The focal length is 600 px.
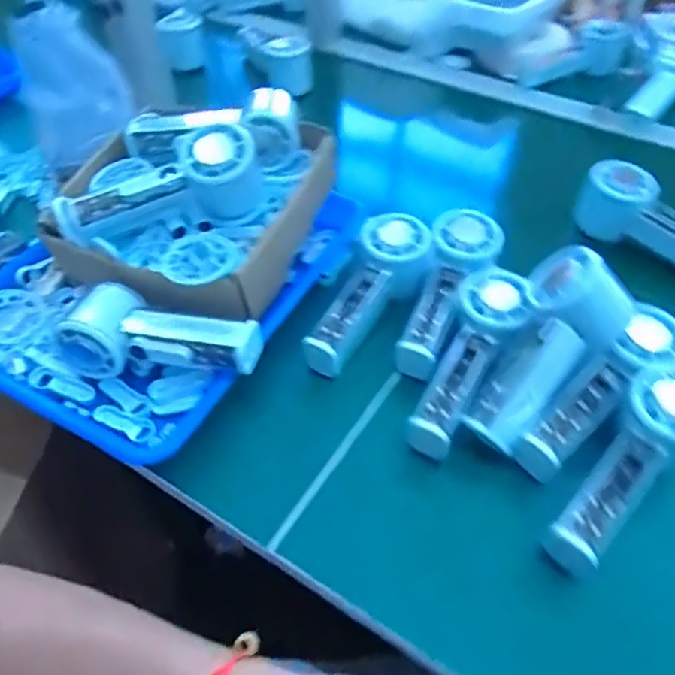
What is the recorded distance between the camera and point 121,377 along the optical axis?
478 mm

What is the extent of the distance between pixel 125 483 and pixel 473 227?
514mm

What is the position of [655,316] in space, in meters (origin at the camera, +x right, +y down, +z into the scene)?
(0.235, -0.016, 0.441)

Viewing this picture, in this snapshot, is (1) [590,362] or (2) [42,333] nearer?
(1) [590,362]

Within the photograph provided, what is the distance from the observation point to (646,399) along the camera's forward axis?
1.326 ft

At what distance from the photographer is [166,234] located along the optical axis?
504 mm

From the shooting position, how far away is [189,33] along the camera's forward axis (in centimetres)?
83.5

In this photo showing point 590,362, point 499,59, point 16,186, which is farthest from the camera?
point 499,59

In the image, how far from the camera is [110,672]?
0.259m

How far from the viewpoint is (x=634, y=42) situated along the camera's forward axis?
0.793 metres

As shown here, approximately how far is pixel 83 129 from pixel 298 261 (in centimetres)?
27.4

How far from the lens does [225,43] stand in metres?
0.868

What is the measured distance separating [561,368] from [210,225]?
30.2 cm

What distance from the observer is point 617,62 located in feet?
2.623

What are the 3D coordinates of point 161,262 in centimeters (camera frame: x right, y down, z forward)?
(-14.0, -6.0, 47.5)

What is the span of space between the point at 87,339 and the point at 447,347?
0.275 metres

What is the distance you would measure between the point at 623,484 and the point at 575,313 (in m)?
0.123

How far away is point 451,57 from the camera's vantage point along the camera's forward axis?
0.827 meters

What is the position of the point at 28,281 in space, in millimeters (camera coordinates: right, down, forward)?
(-279, -51, 539)

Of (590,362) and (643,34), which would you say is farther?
(643,34)

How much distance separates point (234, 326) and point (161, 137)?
0.215 metres

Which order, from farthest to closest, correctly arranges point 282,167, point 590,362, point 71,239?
point 282,167 → point 71,239 → point 590,362

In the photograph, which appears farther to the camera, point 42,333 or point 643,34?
point 643,34
